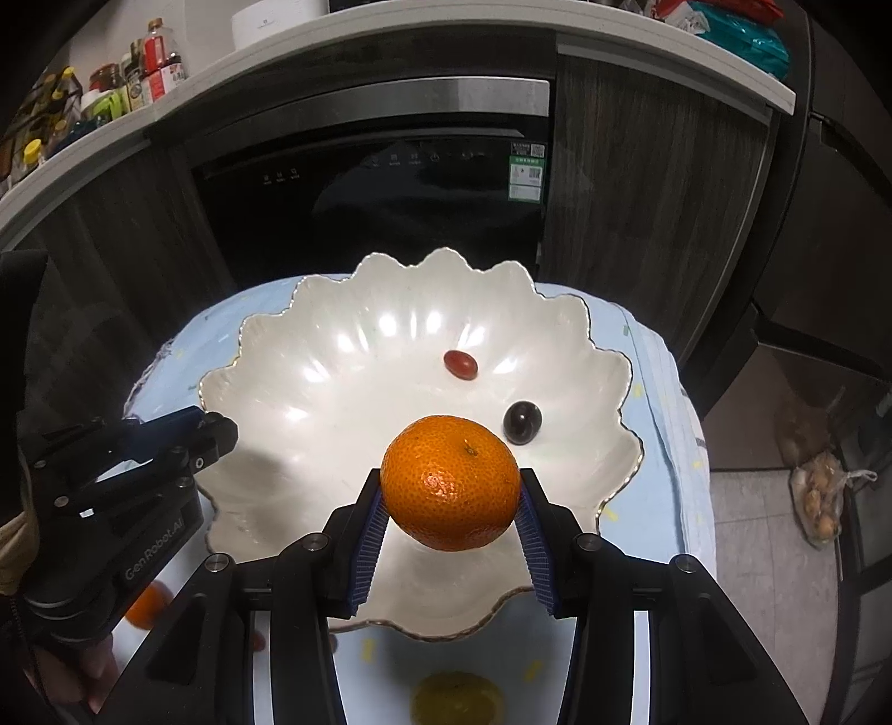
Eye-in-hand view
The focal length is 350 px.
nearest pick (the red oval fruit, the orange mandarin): The orange mandarin
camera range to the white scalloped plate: 26.3 centimetres
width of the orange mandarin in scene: 4.3 centimetres
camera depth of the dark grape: 21.9 centimetres
